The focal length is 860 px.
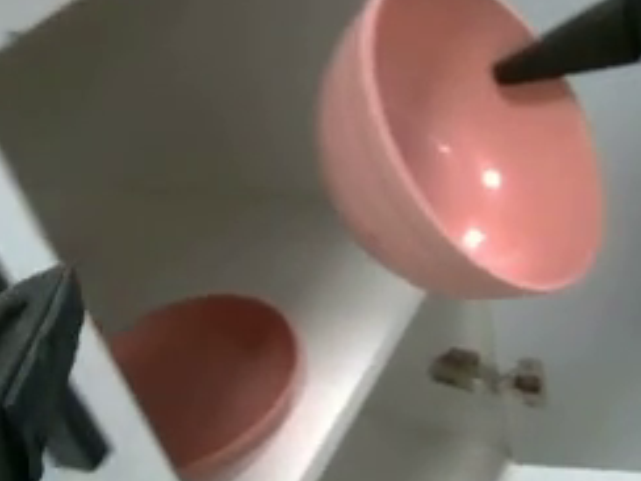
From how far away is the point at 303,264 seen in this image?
0.672 m

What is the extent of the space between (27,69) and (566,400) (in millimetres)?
575

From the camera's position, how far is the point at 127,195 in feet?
2.740

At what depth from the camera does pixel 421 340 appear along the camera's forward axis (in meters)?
0.778

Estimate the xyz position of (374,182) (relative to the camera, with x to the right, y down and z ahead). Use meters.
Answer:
(0.022, -0.023, 0.355)

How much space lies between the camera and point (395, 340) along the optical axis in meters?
0.594

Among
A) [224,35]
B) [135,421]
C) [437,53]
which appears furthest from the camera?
[224,35]

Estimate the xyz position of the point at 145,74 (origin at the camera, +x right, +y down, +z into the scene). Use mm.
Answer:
(-147, -138, 749)

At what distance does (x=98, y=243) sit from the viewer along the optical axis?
30.48 inches

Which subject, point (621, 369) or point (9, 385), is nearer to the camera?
point (9, 385)

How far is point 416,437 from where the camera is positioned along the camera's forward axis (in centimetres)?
85.2

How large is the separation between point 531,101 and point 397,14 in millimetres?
86

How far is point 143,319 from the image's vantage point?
625 mm

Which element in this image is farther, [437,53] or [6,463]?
[437,53]

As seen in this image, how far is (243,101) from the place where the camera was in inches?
28.30

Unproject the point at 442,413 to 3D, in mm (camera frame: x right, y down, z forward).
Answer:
(119, 170, 816)

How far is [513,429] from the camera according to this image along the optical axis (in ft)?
2.612

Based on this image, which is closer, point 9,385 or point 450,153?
point 9,385

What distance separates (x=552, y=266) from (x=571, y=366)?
1.213ft

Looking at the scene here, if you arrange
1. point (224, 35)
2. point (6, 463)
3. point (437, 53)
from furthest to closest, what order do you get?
point (224, 35) > point (437, 53) > point (6, 463)

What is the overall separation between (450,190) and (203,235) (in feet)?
1.131

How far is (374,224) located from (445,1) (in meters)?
0.118

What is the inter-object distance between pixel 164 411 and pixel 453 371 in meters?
0.325
